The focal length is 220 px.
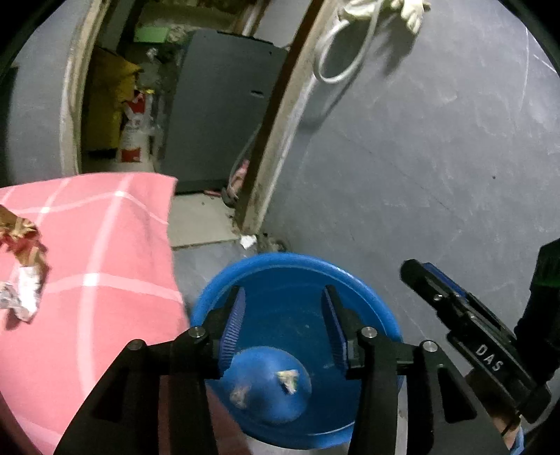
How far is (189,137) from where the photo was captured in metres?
0.85

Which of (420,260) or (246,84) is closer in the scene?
(420,260)

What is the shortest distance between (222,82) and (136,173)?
2.697 feet

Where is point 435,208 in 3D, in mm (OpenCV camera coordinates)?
(390, -71, 437)

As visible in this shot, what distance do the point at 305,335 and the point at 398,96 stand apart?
0.67m

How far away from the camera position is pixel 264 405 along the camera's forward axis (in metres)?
0.33

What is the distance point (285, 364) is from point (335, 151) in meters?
0.66

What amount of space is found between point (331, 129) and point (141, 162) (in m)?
1.24

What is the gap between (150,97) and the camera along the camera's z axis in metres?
1.01

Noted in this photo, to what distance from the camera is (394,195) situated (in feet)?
1.75

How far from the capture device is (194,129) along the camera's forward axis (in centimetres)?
83.5

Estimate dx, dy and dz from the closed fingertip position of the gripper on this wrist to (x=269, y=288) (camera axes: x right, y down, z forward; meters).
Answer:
(-0.018, 0.050, 0.208)

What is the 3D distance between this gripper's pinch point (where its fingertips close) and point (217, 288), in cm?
14.5

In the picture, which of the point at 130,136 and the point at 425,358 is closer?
the point at 425,358

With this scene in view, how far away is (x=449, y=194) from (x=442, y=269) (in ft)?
0.62

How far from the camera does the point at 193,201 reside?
1.06 m

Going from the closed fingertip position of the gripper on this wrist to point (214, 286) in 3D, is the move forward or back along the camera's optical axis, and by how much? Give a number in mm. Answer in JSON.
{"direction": "forward", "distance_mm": 116}

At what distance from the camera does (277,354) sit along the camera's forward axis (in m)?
0.44

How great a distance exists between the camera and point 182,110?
2.426 feet

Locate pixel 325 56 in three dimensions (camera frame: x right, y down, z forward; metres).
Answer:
(0.149, -0.602, 0.524)

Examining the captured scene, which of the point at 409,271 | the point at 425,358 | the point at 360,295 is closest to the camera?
the point at 425,358

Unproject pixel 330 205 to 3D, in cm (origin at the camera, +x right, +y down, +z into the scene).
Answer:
(17.1, -10.7, 73.3)

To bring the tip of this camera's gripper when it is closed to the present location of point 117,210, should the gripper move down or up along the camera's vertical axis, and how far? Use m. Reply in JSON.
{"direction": "up", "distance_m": 0.057}

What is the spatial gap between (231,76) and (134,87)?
0.80 m

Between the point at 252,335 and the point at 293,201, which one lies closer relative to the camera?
the point at 252,335

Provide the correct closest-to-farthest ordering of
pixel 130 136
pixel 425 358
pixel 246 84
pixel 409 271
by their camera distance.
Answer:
pixel 425 358
pixel 409 271
pixel 246 84
pixel 130 136

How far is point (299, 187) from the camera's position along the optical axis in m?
0.85
